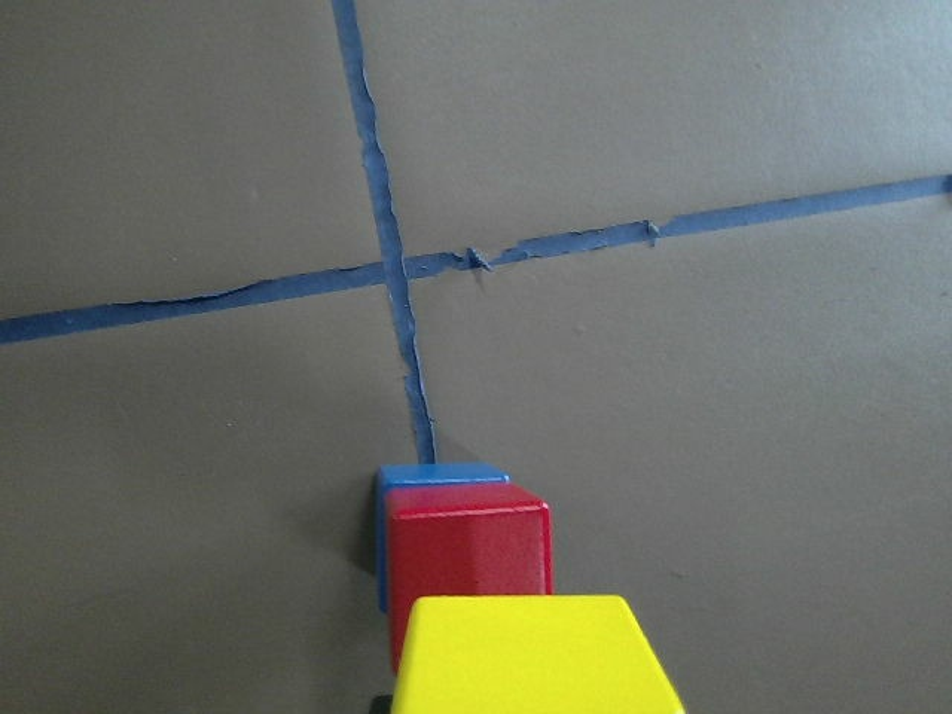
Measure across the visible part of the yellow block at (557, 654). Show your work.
Physical size ≈ 4.8 cm
Edge pixels: (403, 654), (653, 654)
Size in the image = 653 − 403 = 250 px
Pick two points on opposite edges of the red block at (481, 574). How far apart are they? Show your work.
Physical size ≈ 4.9 cm
Edge pixels: (390, 579), (550, 571)
Size in the image = √((550 − 390)² + (579 − 571)²) = 160 px
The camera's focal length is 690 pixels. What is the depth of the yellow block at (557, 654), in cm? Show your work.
Depth = focal length × physical size / size in the image = 690 × 4.8 / 250 = 13.2 cm
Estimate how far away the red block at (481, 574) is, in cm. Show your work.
Depth = focal length × physical size / size in the image = 690 × 4.9 / 160 = 21.1 cm
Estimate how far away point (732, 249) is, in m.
0.306
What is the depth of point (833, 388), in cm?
30.7
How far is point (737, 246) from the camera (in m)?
0.306
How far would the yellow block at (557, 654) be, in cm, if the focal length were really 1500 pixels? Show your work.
Depth = focal length × physical size / size in the image = 1500 × 4.8 / 250 = 28.8 cm
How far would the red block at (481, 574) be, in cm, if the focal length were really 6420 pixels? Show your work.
Depth = focal length × physical size / size in the image = 6420 × 4.9 / 160 = 196.6 cm
